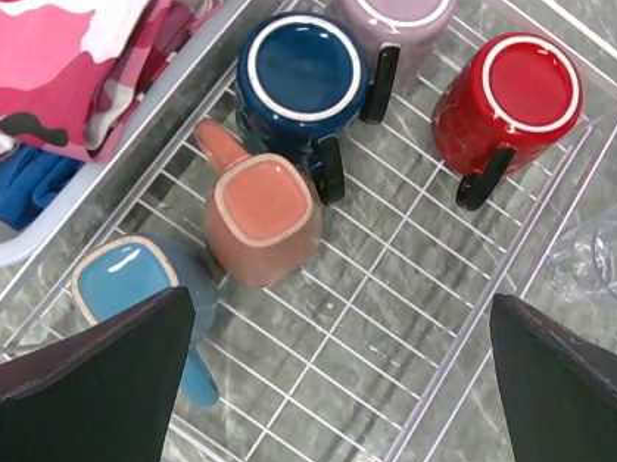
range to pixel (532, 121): 36.8 centimeters
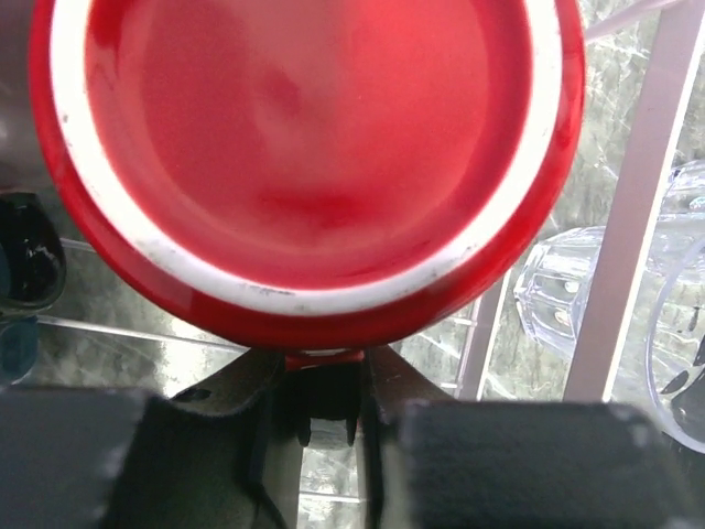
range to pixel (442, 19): 7.5 centimeters
